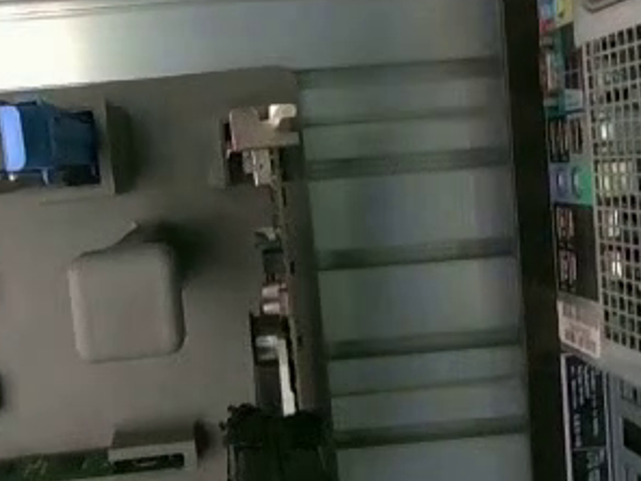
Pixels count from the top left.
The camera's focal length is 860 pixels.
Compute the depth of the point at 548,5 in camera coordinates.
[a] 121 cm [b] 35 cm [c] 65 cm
[b] 35 cm
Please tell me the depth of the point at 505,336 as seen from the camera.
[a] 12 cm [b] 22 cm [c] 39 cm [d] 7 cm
[c] 39 cm
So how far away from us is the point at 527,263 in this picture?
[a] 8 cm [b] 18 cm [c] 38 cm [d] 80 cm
[c] 38 cm
